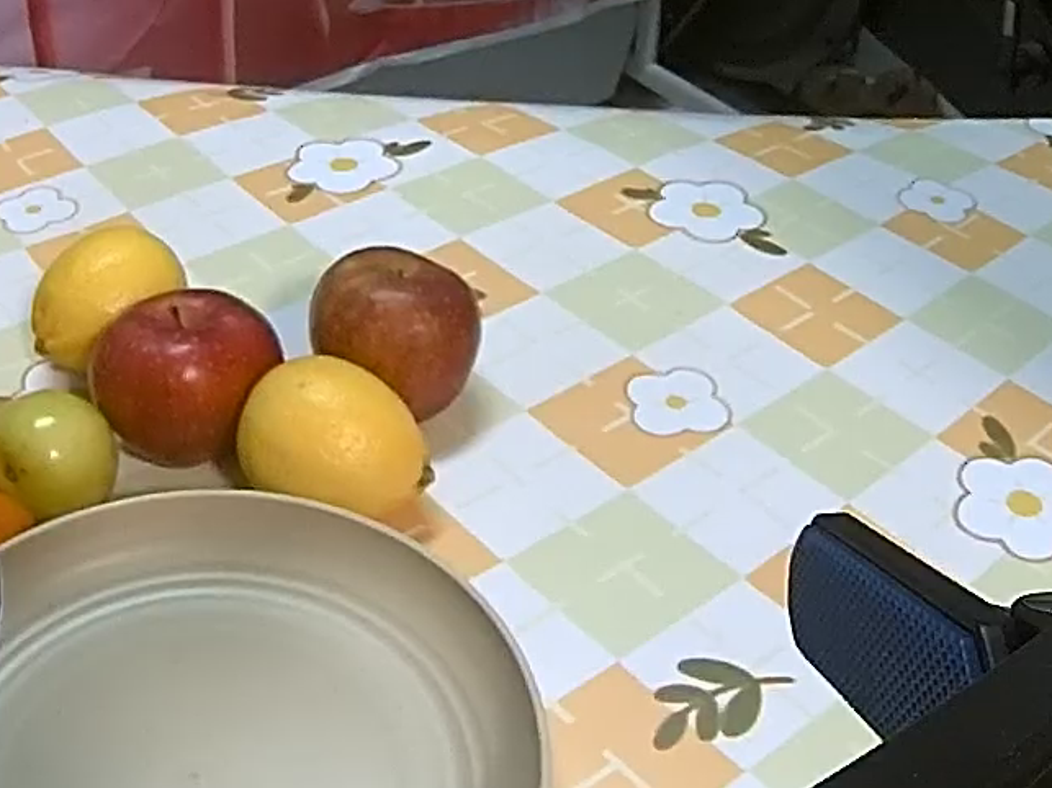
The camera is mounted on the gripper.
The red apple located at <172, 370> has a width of 0.055 m.
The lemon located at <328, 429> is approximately 0.061 m in width.
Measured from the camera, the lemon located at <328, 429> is 0.383 m away.
